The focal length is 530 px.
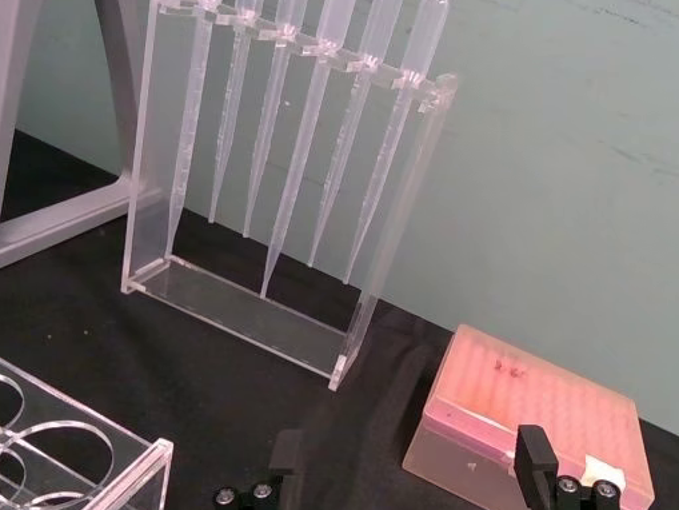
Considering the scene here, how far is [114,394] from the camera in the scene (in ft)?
0.937

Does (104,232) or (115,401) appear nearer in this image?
(115,401)

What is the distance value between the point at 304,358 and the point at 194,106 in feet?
0.551

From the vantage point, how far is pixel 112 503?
0.514 feet

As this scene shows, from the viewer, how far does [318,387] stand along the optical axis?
12.63 inches

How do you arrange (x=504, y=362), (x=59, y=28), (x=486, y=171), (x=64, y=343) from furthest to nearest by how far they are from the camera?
(x=59, y=28), (x=486, y=171), (x=64, y=343), (x=504, y=362)

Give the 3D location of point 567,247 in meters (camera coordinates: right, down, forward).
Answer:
(0.273, -0.009, 0.612)

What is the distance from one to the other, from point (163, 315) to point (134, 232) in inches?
2.21

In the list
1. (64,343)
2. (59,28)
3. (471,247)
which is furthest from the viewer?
(59,28)

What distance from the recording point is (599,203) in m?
0.578

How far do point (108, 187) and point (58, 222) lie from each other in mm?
72

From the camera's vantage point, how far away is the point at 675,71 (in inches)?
19.61

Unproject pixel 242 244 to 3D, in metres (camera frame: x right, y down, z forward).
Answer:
(-0.080, -0.008, 0.443)

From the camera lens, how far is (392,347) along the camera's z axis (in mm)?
365

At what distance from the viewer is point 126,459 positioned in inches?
6.96

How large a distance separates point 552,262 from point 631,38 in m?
0.256

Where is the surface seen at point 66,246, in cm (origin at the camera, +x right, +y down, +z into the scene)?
(-19.4, -0.6, 38.4)

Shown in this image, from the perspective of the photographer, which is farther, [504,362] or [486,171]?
[486,171]

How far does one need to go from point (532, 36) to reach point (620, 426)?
0.422 m

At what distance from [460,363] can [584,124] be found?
0.400 meters

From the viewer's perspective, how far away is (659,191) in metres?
0.551

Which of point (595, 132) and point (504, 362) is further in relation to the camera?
point (595, 132)

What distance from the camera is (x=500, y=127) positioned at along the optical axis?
582mm
